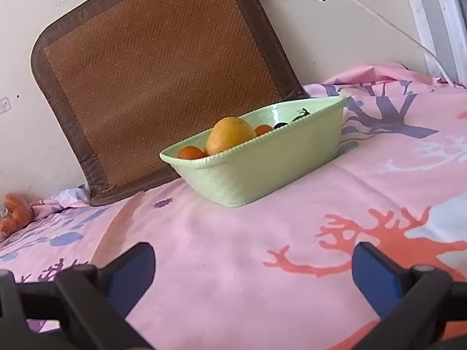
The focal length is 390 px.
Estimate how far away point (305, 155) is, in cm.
35.4
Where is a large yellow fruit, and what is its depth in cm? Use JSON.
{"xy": [230, 132], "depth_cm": 39.1}
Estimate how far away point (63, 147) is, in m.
0.626
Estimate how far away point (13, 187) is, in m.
0.633
